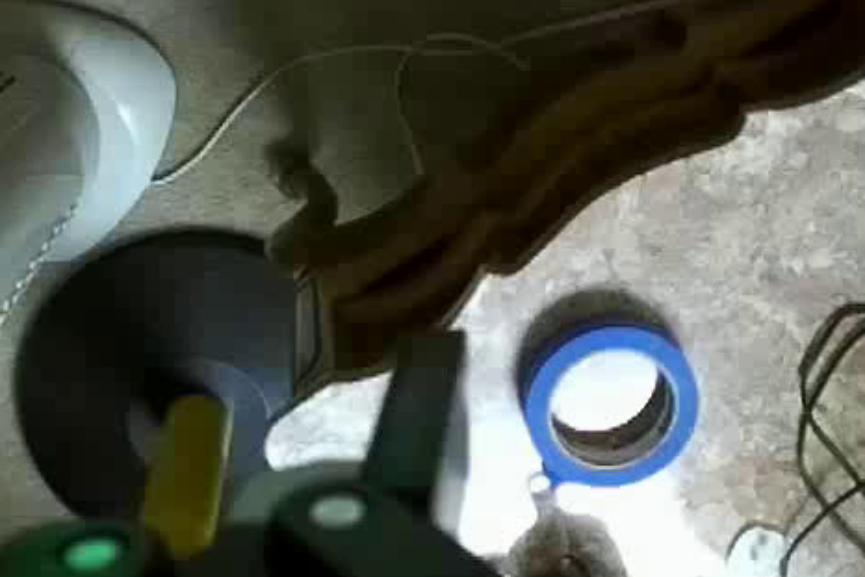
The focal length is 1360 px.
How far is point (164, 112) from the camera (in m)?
1.337
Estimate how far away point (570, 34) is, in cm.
136.3
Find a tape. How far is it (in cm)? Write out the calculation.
Location: (622, 453)
Edge pixels: (522, 403), (698, 403)
Size in the image = 698 - 522 = 176 px
Physical size ≈ 10.7 cm
Distance = focal length * physical size / size in the image = 1360 * 10.7 / 176 = 82.7 cm
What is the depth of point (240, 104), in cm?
134.4
